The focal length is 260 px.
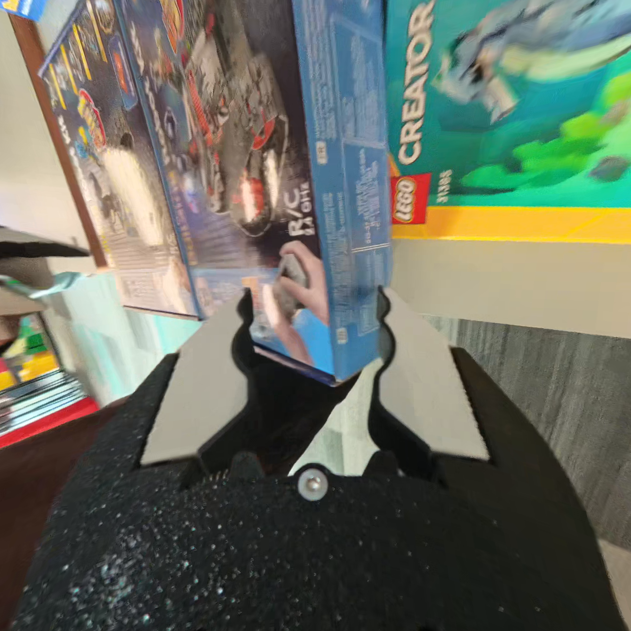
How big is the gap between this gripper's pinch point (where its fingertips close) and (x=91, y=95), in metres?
0.305

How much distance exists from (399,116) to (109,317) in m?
3.393

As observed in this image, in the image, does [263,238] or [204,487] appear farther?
[263,238]

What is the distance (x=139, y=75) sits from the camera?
197 mm

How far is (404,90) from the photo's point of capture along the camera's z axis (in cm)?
13.6

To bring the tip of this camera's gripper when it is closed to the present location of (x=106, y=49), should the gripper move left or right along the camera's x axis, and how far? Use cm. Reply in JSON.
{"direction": "left", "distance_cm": 16.8}

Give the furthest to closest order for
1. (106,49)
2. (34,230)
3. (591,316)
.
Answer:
(34,230), (106,49), (591,316)

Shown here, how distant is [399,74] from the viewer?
0.135 m

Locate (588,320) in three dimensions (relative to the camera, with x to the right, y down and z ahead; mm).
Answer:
(170, 3, 165)

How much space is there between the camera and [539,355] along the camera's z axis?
0.764m

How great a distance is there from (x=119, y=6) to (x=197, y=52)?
0.349ft

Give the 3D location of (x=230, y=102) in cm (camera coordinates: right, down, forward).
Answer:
(-4.6, -11.6, 14.4)

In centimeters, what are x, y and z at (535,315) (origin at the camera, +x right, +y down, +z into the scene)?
(14.9, 0.0, 18.0)

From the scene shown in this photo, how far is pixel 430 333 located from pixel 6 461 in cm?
44.9

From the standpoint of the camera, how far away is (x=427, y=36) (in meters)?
0.124

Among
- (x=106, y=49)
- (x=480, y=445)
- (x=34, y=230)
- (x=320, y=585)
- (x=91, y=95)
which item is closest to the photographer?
(x=320, y=585)

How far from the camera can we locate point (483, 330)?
82.7 centimetres

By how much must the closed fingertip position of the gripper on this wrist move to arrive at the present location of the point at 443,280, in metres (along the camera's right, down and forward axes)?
(0.099, -0.013, 0.050)

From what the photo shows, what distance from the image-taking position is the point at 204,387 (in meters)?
0.077

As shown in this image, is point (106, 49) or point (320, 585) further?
point (106, 49)

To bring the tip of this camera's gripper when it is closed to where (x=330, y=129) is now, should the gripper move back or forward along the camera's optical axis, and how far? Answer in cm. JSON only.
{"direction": "back", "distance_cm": 3.2}

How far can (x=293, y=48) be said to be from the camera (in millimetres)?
109

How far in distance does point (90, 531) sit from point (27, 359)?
725.9 centimetres

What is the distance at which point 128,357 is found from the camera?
2.789m

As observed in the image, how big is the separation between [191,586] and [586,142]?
0.593ft

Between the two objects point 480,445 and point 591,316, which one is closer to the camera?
point 480,445

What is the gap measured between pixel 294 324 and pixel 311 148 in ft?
0.299
